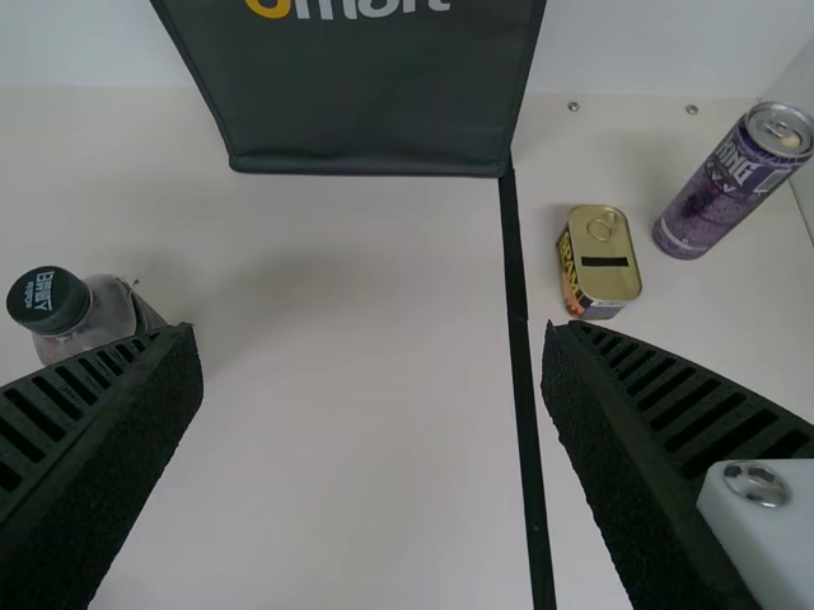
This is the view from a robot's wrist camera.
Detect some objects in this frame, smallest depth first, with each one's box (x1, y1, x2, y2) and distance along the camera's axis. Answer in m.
- clear bottle: [6, 266, 165, 366], 0.294 m
- purple beverage can: [652, 102, 814, 259], 0.370 m
- black fabric bin: [151, 0, 544, 177], 0.438 m
- yellow tin can: [557, 205, 642, 319], 0.439 m

